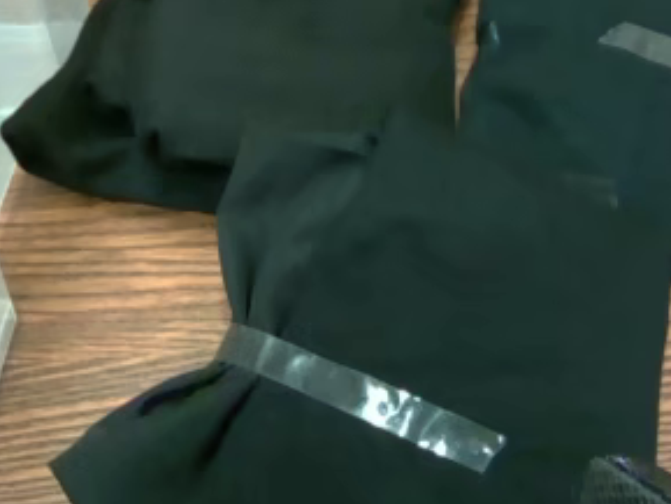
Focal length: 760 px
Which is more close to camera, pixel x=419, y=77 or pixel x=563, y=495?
It looks like pixel x=563, y=495 is nearer.
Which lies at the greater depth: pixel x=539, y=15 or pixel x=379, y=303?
Pixel x=539, y=15 sits farther back.
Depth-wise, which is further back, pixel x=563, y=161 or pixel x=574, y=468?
That would be pixel x=563, y=161.
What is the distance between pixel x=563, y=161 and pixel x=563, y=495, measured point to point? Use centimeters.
Looks like 12.6 cm.
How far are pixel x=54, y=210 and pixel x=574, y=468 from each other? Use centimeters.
21.1 cm
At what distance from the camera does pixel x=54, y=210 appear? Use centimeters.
That's 29.7 cm.
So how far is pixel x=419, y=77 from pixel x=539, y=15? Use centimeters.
Estimated: 6.8 cm.
